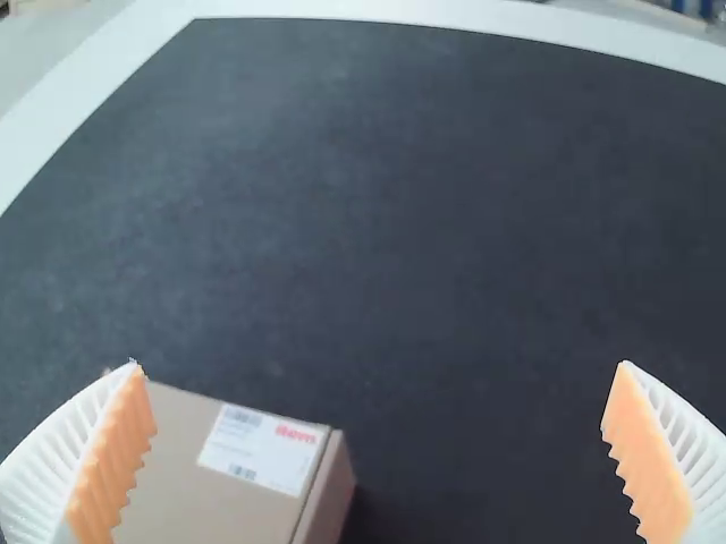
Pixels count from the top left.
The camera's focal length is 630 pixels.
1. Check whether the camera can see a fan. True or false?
false
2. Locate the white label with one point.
<263, 445>
